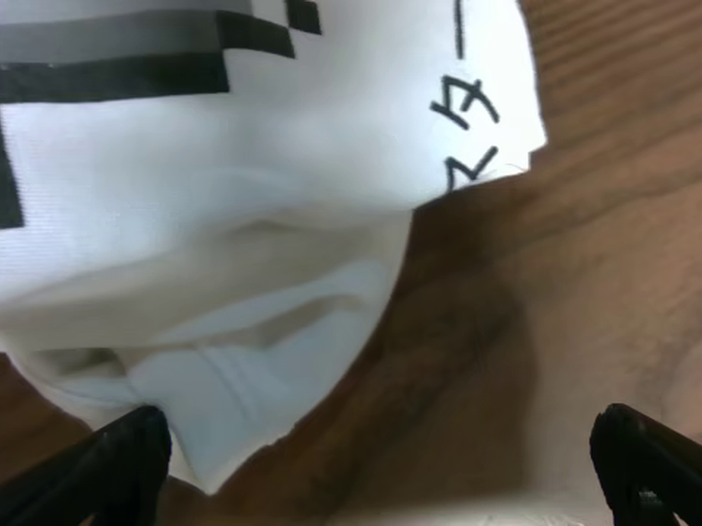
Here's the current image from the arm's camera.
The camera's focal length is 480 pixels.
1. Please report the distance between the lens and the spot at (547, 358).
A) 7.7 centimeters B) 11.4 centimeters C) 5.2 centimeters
B
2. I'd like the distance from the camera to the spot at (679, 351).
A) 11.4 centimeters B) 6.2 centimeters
A
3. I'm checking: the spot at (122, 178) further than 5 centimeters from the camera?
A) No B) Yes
B
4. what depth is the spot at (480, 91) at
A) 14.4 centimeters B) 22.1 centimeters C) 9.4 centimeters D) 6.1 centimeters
C
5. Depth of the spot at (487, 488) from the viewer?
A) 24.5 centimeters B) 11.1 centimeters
B
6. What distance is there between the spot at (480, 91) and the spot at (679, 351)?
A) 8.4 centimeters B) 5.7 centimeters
A
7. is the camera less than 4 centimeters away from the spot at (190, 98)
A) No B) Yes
A
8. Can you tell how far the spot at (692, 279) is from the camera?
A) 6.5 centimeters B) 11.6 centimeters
B
